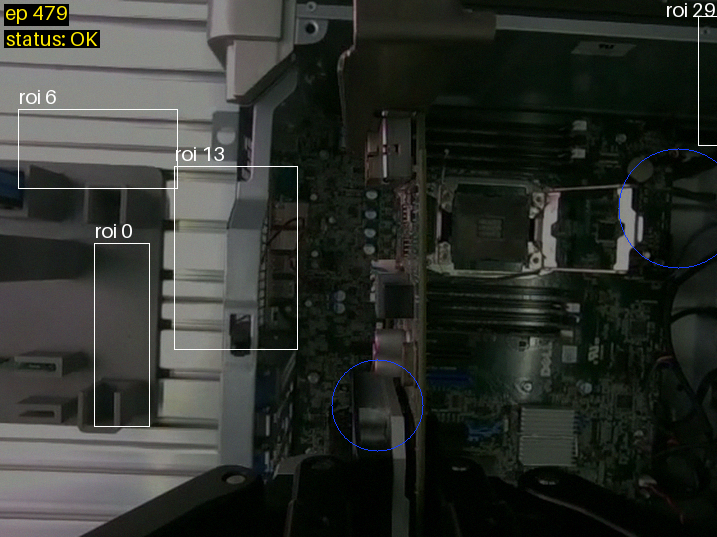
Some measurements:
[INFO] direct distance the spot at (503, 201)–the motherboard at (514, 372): 13.2 cm
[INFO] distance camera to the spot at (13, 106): 39.8 cm
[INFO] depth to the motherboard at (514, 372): 38.7 cm
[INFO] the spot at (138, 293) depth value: 39.5 cm
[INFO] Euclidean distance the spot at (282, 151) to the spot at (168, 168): 10.0 cm
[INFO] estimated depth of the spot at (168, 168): 39.9 cm
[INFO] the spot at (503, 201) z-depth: 38.3 cm
